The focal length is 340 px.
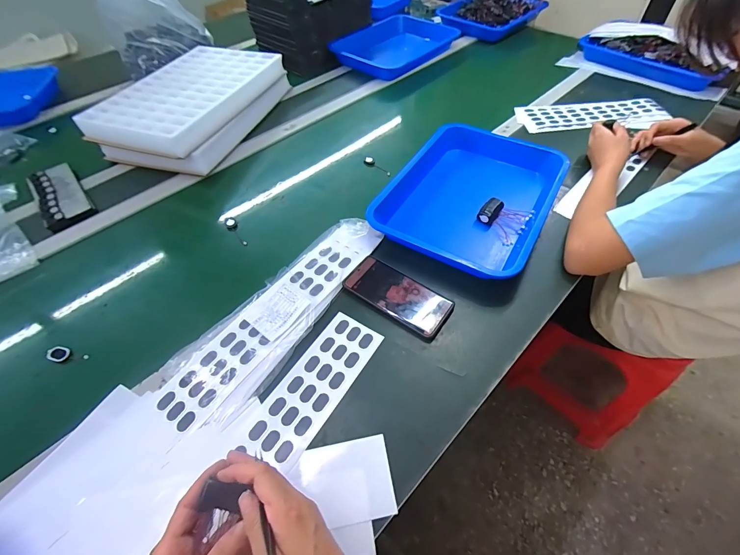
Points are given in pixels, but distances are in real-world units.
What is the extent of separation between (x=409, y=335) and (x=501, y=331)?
131 millimetres

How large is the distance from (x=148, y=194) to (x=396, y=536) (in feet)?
3.32

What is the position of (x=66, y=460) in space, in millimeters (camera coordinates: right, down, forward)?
(-354, 213, 400)

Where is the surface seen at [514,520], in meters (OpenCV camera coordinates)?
(0.387, 0.652, 0.923)

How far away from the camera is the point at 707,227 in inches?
17.88

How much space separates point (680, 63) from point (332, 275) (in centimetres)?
103.3

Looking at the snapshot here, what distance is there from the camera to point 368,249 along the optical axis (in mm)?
583

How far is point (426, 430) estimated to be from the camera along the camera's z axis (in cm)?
41.0

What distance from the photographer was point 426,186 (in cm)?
65.8

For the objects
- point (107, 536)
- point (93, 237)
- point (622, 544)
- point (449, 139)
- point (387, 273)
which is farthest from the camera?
point (622, 544)

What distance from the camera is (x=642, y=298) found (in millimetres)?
652

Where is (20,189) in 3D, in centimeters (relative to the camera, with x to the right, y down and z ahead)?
(-69.4, -17.5, 68.3)

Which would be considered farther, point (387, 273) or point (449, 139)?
point (449, 139)

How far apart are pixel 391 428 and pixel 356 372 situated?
0.08m

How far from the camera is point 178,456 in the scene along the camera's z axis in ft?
1.32

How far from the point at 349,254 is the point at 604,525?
1.01m

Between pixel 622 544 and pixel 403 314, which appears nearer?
pixel 403 314

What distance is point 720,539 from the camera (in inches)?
34.70

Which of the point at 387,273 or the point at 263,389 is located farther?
the point at 387,273

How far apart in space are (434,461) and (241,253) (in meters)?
0.44

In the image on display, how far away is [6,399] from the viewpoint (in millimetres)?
491

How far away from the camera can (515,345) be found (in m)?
0.47

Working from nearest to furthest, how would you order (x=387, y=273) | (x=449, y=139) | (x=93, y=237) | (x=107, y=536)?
(x=107, y=536) → (x=387, y=273) → (x=93, y=237) → (x=449, y=139)
